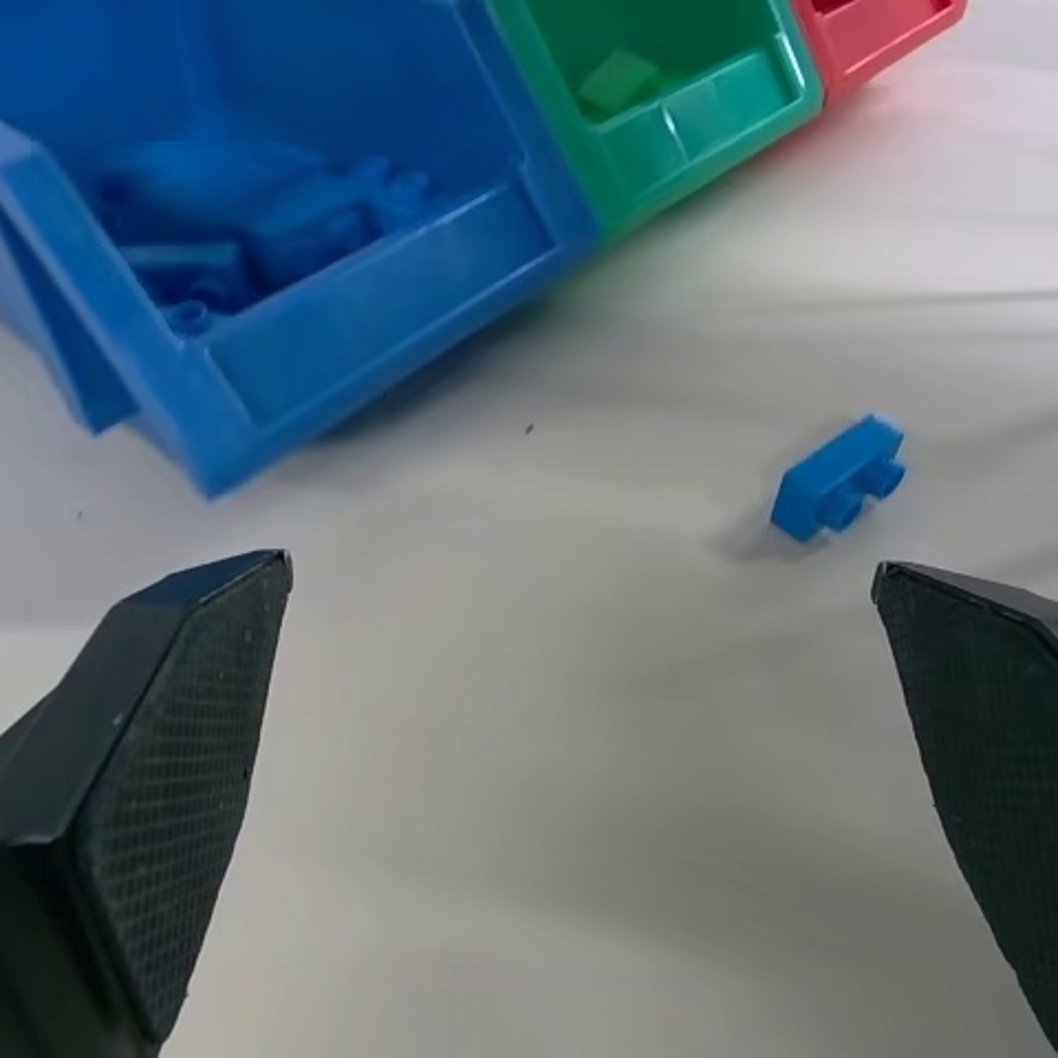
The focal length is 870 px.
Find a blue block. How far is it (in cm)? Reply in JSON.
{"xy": [856, 468], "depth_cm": 18.8}
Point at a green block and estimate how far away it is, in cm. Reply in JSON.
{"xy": [649, 137], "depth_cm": 24.3}
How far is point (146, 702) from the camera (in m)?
0.066
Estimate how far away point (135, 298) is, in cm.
16.3
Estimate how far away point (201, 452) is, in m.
0.171
